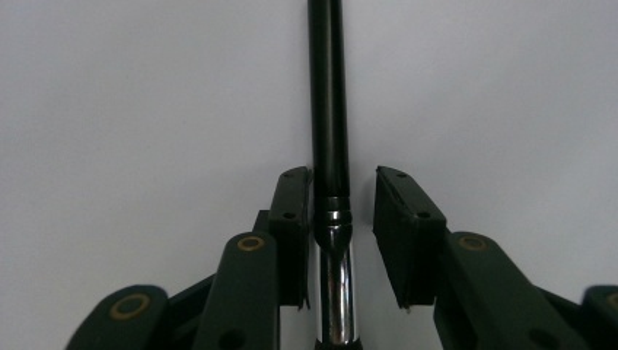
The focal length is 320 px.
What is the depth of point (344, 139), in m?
0.09
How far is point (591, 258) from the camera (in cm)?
11.0
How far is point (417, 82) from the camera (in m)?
0.11
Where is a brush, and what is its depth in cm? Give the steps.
Location: (328, 110)
Edges: (314, 175), (349, 174)
Apparent size = sqrt((349 - 314)**2 + (175 - 174)**2) = 35 px
Real size ~ 1.0 cm
Depth = focal length * real size / apparent size = 320 * 1.0 / 35 = 9.1 cm
